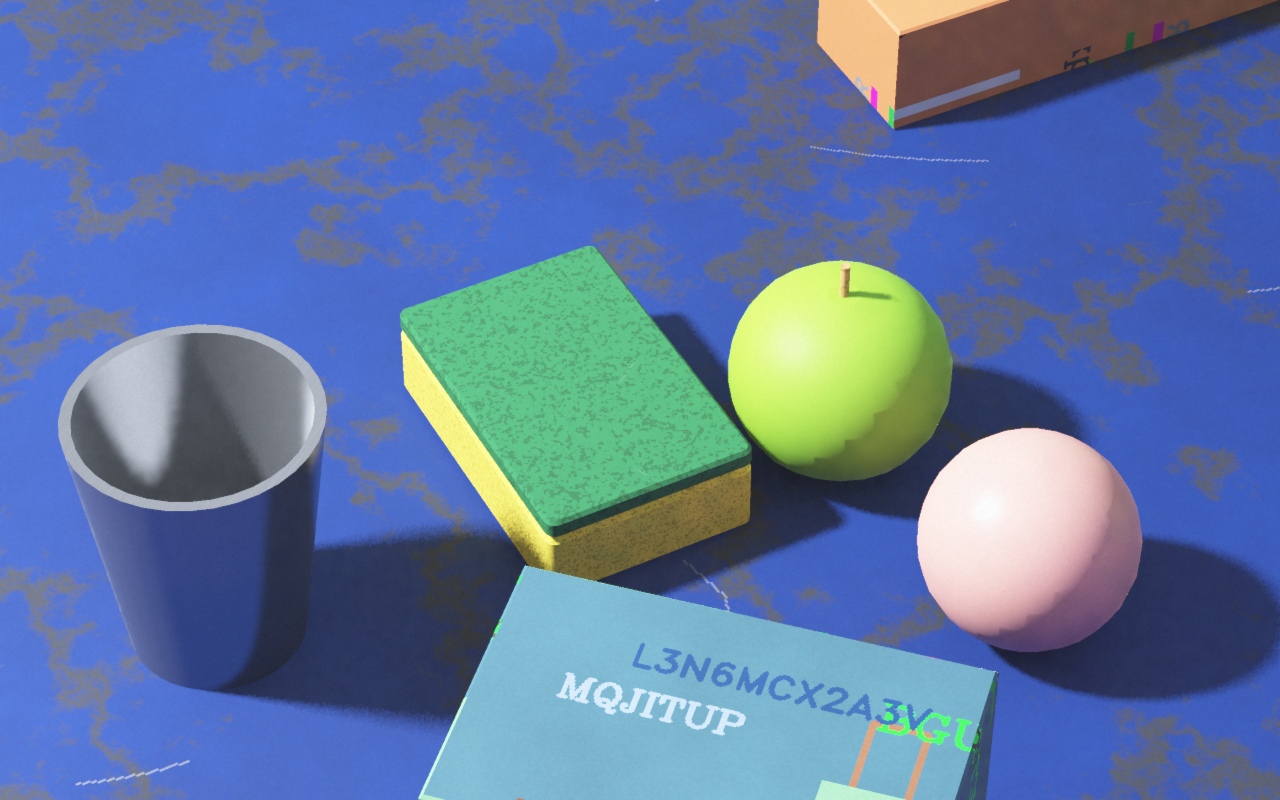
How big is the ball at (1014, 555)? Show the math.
Real span: about 5.6 cm
Opposite edges: (950, 619), (1108, 462)
Span in the image = sqrt((1108 - 950)^2 + (619 - 462)^2) = 223 px
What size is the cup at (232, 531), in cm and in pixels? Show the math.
Real span: about 9.2 cm
Opposite edges: (161, 330), (281, 666)
Span in the image = sqrt((281 - 161)^2 + (666 - 330)^2) = 357 px
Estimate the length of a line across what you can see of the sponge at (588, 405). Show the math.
Real span: about 6.5 cm
Opposite edges: (474, 485), (674, 347)
Span in the image = sqrt((674 - 474)^2 + (485 - 347)^2) = 243 px
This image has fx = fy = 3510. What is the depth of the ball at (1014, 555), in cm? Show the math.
Distance from the camera = focal length * real span / span in the image = 3510 * 5.6 / 223 = 88.1 cm
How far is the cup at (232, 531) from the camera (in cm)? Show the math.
Distance from the camera = focal length * real span / span in the image = 3510 * 9.2 / 357 = 90.5 cm
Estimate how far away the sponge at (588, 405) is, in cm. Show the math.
Distance from the camera = focal length * real span / span in the image = 3510 * 6.5 / 243 = 93.9 cm
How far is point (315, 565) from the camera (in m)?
0.925
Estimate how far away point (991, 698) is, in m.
0.786
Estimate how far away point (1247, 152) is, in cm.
104.6
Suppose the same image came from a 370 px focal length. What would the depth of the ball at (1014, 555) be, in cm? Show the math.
Distance from the camera = focal length * real span / span in the image = 370 * 5.6 / 223 = 9.3 cm
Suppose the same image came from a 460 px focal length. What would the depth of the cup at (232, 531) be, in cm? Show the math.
Distance from the camera = focal length * real span / span in the image = 460 * 9.2 / 357 = 11.9 cm
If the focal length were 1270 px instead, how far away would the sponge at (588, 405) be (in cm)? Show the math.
Distance from the camera = focal length * real span / span in the image = 1270 * 6.5 / 243 = 34.0 cm
